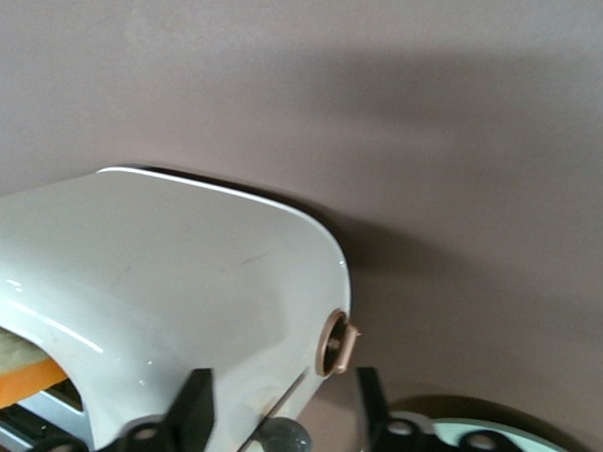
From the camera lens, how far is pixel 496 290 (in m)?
0.251

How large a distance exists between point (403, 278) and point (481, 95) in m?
0.116

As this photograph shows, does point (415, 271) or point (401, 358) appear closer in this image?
point (415, 271)

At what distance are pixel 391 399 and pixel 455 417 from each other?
44 millimetres

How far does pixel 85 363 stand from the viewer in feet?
0.546

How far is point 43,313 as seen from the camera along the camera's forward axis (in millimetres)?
174

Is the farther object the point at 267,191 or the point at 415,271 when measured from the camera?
the point at 267,191

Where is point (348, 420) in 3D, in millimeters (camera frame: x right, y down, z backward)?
(35, 146, -329)

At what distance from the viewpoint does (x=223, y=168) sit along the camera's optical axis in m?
0.312

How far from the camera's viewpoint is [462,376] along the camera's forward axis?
0.276 meters

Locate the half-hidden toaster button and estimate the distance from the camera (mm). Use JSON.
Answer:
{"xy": [286, 442], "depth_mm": 187}

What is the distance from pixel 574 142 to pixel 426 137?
0.239 ft

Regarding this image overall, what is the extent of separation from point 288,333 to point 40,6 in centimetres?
32.5

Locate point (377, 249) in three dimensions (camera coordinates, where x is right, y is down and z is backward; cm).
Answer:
(4.8, 1.5, -27.7)

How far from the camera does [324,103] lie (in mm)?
266

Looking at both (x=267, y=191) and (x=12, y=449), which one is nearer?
(x=12, y=449)

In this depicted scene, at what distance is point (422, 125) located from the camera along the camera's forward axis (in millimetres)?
244

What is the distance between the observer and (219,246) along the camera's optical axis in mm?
226
